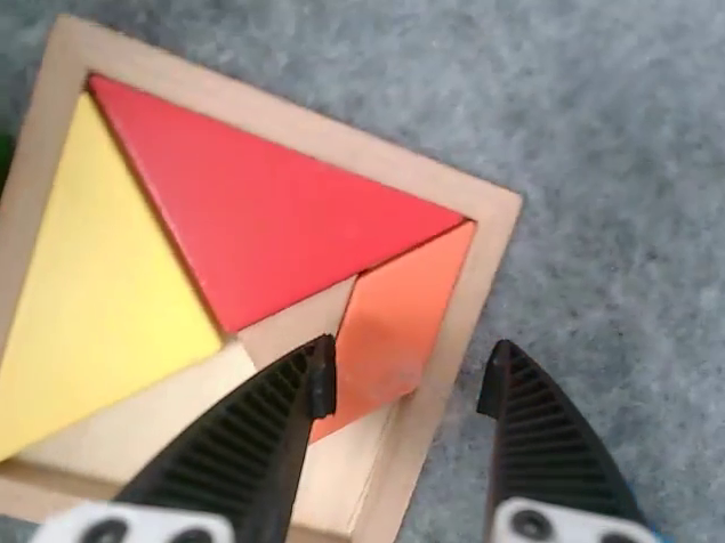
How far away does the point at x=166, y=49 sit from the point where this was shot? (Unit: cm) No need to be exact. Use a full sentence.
The distance between the lens and the point at x=166, y=49 is 13 cm.
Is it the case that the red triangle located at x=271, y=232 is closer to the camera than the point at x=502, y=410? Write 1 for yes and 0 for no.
0
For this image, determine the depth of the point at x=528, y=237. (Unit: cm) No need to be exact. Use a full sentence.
Measured from the camera, the point at x=528, y=237 is 15 cm away.
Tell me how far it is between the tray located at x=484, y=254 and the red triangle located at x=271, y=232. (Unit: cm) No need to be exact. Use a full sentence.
Going straight from the tray located at x=484, y=254 to the red triangle located at x=271, y=232 covers 6 cm.
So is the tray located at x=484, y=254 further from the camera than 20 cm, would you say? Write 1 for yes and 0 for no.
0
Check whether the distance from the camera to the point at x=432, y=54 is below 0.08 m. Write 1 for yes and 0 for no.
0
